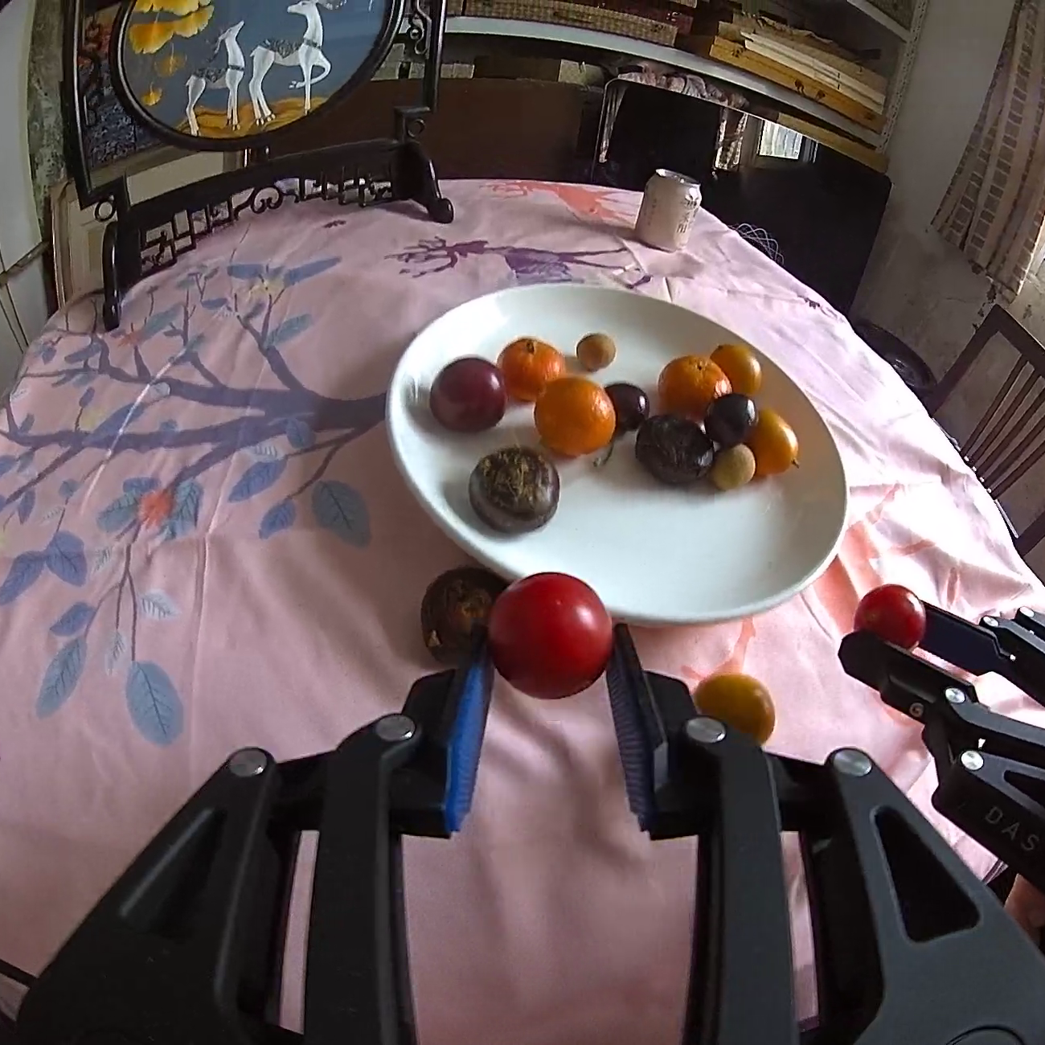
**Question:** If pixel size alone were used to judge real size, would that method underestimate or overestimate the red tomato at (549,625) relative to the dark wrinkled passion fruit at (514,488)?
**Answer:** overestimate

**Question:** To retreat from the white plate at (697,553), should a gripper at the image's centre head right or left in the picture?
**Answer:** left

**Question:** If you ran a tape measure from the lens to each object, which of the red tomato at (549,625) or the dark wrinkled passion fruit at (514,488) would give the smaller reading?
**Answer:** the red tomato

